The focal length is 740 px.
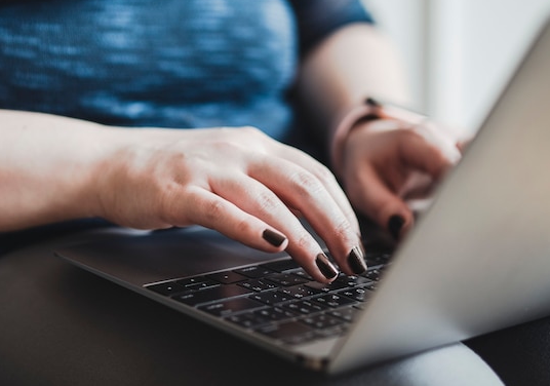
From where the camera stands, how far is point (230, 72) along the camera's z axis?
0.79 meters

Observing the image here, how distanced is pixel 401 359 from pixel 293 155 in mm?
203

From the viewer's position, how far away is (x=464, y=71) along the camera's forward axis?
1.72 meters

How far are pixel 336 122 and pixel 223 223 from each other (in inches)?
15.5

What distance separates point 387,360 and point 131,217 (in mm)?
236

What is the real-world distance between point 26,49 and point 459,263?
470mm

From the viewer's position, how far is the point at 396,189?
71 cm

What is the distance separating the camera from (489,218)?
0.33 metres

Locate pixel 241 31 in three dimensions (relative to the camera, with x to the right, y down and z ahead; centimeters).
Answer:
(-4, -17, 79)

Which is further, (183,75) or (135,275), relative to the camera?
(183,75)

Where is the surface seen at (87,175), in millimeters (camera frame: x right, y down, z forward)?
(-139, -13, 547)

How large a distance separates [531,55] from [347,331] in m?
0.14

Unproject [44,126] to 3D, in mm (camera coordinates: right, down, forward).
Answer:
(-175, -50, 561)

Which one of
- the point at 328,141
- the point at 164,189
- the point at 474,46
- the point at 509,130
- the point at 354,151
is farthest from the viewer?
the point at 474,46

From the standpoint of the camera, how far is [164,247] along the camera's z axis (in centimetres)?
55

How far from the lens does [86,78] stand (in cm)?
68

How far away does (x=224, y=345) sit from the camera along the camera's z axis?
0.40 m

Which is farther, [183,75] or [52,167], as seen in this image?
[183,75]

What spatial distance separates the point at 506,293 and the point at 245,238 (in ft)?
0.52

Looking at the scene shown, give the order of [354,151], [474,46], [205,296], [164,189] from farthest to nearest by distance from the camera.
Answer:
[474,46] > [354,151] > [164,189] > [205,296]

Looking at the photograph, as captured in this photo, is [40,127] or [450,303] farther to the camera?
[40,127]

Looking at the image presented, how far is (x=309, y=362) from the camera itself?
0.32 metres

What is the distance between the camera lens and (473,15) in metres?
1.67
